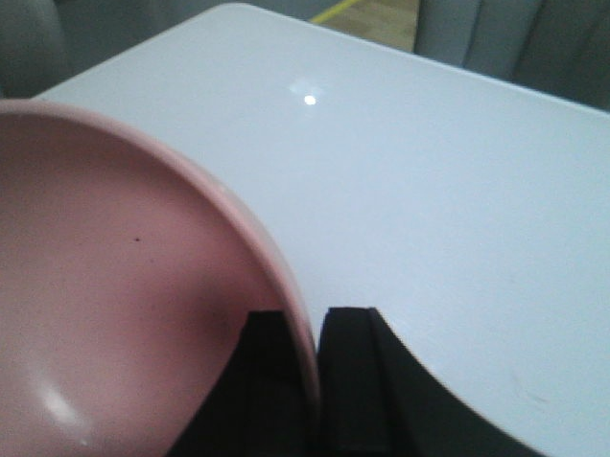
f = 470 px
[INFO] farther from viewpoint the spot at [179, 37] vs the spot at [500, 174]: The spot at [179, 37]
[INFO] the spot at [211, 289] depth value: 15 cm
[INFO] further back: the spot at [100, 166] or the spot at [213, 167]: The spot at [213, 167]
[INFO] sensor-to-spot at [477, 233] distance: 45 cm
